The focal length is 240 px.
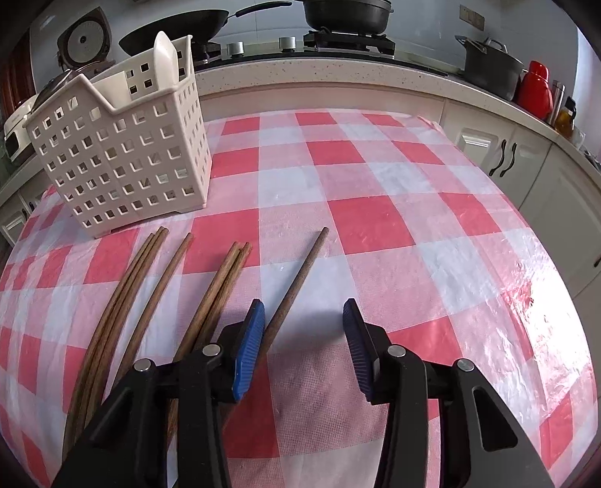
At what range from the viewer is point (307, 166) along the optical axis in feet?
0.755

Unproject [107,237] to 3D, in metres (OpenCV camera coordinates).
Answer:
(-0.191, -0.008, 0.176)

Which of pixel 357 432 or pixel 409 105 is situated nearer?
pixel 357 432

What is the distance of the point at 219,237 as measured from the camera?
171mm

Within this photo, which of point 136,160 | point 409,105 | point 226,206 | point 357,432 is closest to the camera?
point 357,432

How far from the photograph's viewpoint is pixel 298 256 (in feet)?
0.517

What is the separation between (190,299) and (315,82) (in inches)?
14.12

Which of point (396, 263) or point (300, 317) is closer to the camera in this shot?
point (300, 317)

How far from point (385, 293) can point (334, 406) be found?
0.243 feet

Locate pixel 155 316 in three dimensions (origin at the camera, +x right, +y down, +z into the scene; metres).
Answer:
(-0.095, 0.046, 0.128)

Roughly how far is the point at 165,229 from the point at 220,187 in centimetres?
6.7

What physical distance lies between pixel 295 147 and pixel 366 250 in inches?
6.40

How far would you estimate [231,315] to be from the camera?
0.131 m

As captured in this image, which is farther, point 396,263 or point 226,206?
point 226,206

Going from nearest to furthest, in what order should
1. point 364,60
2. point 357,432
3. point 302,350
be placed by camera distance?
point 357,432, point 302,350, point 364,60

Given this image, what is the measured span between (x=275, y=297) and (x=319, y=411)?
71 mm

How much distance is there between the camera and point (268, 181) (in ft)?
0.707

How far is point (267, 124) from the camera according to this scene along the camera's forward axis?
0.316m

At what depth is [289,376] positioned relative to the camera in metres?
0.108

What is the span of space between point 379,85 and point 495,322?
39.1 cm

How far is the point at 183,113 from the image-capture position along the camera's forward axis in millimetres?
132

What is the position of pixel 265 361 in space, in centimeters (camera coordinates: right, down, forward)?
(-1.9, 6.2, 11.3)

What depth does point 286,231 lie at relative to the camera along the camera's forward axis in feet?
0.566
